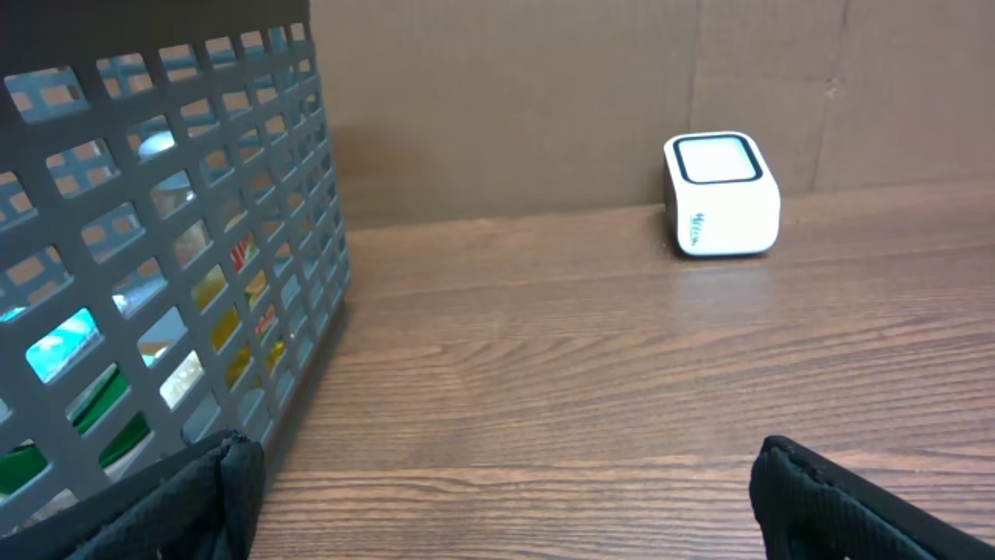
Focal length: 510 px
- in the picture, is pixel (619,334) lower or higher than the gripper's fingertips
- higher
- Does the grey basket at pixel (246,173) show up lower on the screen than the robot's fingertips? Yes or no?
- no
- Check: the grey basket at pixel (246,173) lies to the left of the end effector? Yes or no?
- yes
